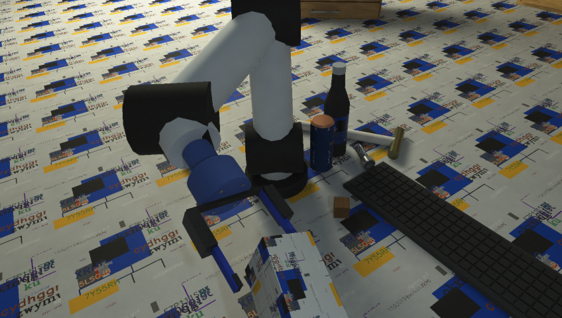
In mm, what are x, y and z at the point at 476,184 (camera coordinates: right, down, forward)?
(436, 57, 795)

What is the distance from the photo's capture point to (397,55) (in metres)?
1.373

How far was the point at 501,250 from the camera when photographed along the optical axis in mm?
636

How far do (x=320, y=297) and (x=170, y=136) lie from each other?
29.1 cm

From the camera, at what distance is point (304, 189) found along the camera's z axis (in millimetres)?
805

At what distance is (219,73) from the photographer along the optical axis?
55.9 centimetres

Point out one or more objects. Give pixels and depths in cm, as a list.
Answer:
- bottle (338, 108): 80.7 cm
- can (321, 143): 79.0 cm
- hammer (374, 138): 91.4 cm
- keyboard (462, 244): 65.4 cm

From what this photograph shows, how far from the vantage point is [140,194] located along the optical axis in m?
0.816

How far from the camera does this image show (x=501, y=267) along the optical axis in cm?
60.9

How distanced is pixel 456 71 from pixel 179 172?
995mm

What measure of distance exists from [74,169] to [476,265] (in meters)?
0.917

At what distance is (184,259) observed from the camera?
0.670 meters

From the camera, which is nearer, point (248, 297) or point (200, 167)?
point (200, 167)

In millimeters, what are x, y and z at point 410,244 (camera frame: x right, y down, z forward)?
(245, 162, 675)

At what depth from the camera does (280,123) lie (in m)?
0.714

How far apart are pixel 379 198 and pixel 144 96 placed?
500 millimetres

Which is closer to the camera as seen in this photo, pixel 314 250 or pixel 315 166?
pixel 314 250

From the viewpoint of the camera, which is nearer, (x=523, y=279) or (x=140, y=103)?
(x=140, y=103)
